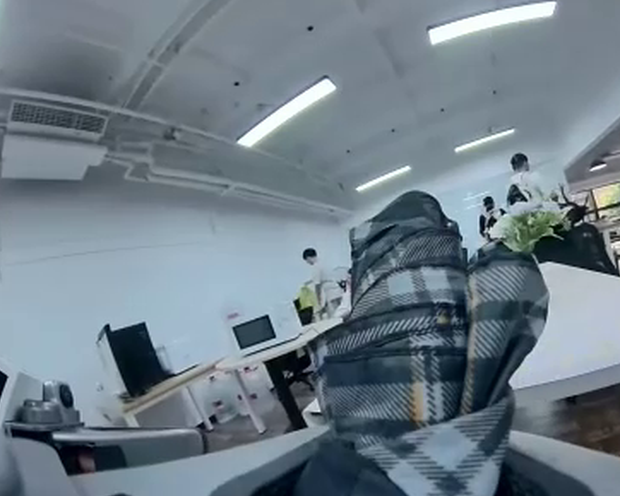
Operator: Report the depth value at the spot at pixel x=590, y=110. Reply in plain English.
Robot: It's roughly 8.4 ft from the lens.
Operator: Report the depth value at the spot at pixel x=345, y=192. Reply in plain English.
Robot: It's roughly 22.4 ft from the lens.
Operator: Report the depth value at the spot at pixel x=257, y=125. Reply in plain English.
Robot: It's roughly 9.5 ft from the lens.
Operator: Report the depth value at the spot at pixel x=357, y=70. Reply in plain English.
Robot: It's roughly 11.6 ft from the lens.
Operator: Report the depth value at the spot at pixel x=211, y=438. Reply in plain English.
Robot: It's roughly 7.6 ft from the lens.
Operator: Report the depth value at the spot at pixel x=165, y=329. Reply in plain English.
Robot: It's roughly 9.8 ft from the lens.
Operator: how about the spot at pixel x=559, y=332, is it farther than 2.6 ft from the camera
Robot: No
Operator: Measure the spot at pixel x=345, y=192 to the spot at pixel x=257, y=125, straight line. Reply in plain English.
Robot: Straight line: 13.8 ft.
